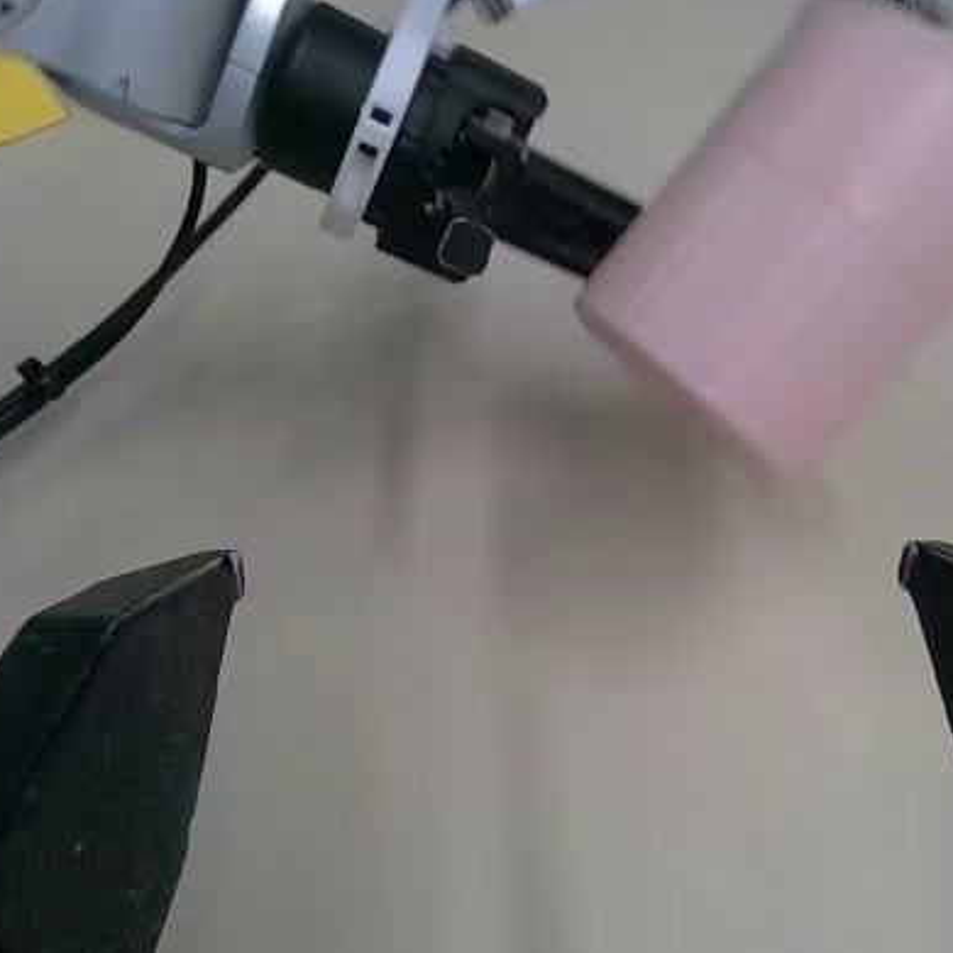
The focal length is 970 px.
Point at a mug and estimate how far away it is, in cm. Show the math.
Location: (817, 233)
Endpoints: (710, 132), (943, 318)
Size in pixels = √((943 − 710)² + (318 − 132)²) = 298 px
Actual size ≈ 6.9 cm
Distance = focal length × actual size ÷ size in pixels = 970 × 6.9 ÷ 298 = 22.5 cm
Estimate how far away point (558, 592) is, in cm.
29.8
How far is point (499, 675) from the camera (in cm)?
27.9
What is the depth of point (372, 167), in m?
0.25
